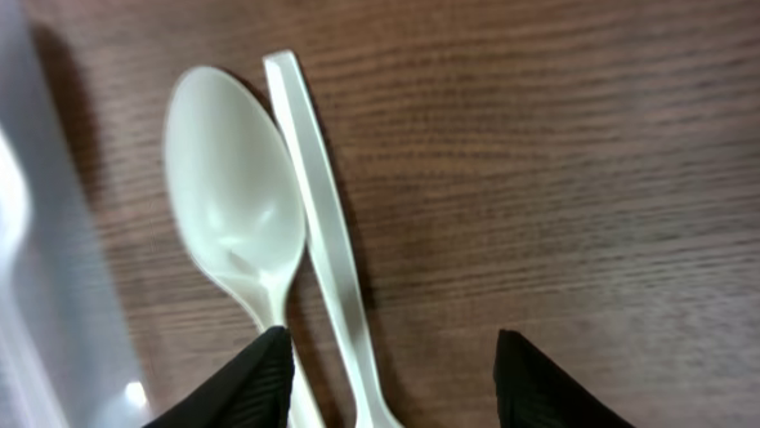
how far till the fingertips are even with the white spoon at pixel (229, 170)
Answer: 32 mm
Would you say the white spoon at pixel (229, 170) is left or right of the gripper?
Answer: left
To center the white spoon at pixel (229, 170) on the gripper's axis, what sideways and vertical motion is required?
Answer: left: 44 mm, up: 31 mm
